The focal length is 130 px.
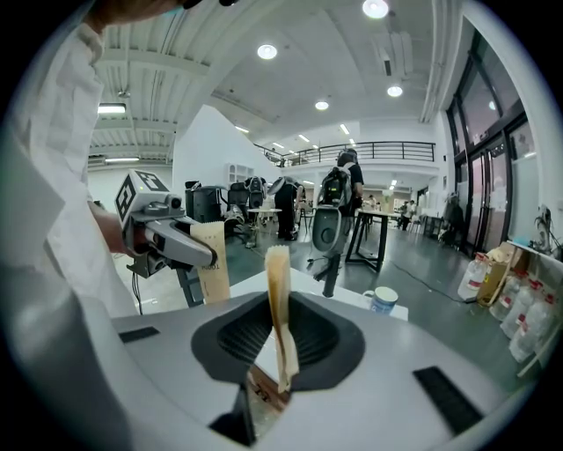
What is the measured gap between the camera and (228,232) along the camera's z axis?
263.7 cm

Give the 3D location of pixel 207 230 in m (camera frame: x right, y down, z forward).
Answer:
(-0.103, 0.006, 0.163)

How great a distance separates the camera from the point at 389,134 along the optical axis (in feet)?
13.663

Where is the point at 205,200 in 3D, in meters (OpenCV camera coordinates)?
(-1.506, -0.492, 2.291)

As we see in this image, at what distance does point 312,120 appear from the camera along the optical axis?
5.930m

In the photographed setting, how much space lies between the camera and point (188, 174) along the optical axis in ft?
8.421

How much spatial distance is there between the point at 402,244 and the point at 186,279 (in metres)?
4.095

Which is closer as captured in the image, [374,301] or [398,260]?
[374,301]

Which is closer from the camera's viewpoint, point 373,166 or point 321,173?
point 373,166

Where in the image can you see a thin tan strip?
[278,290]

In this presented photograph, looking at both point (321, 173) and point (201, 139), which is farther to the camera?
point (321, 173)

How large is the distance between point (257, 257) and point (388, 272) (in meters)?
1.848

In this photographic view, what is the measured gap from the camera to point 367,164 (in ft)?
16.361

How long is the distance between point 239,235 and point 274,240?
742 millimetres

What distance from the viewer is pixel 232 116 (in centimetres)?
634.0

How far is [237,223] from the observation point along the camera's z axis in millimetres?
2333

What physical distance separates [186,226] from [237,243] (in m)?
2.323

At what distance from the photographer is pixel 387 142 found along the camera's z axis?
13.797 ft
